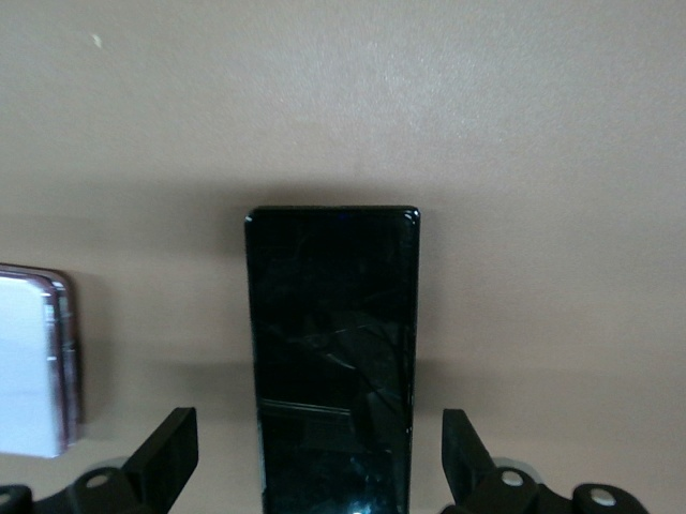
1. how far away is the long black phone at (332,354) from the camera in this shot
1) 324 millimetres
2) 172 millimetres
2)
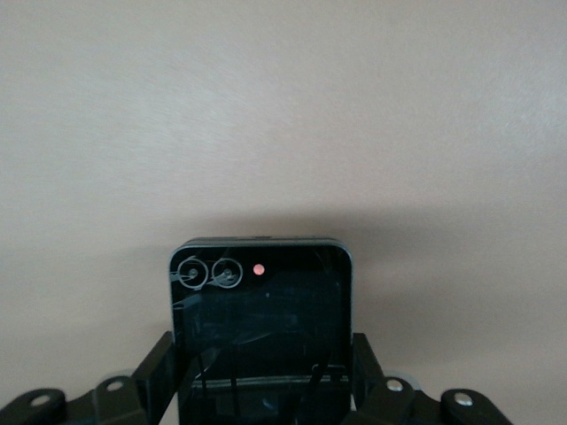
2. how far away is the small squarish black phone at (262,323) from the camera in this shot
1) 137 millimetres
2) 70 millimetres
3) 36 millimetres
1)
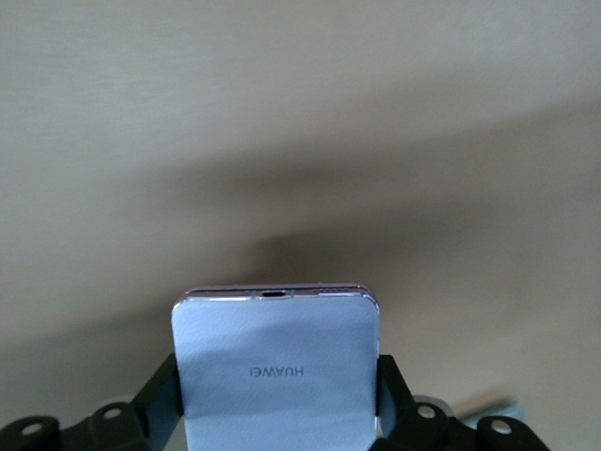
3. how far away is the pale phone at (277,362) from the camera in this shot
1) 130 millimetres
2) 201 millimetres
1)
